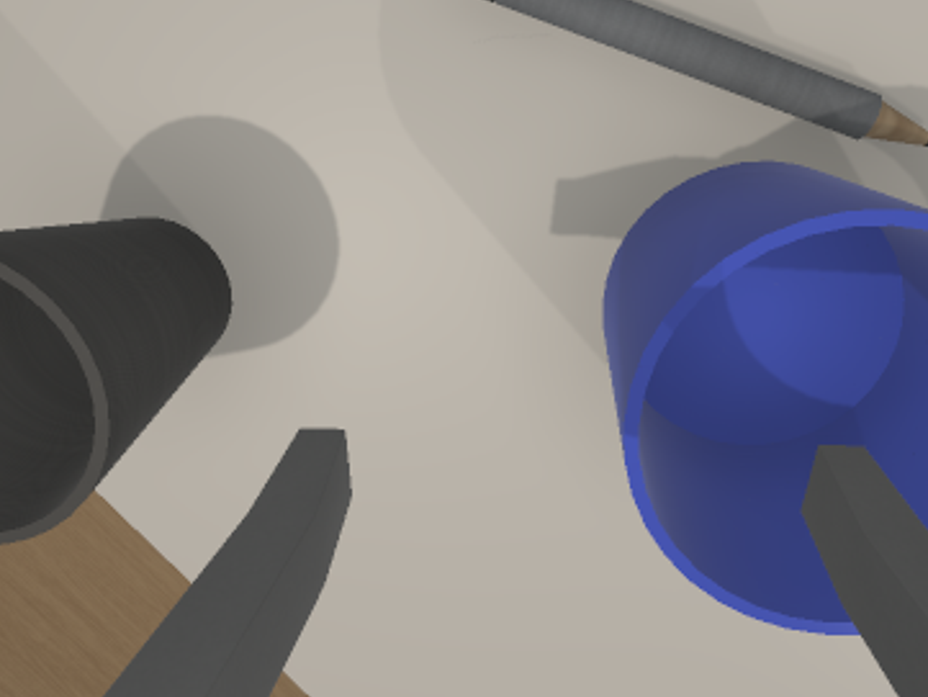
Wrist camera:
the mug at (849, 366) left/right of gripper ... right
the cup at (8, 381) distance (gripper tips) ... 0.165 m
tool tip to the marker at (679, 45) ... 0.118 m
remaining stroke from the fingertips to the mug at (849, 366) ... 0.090 m
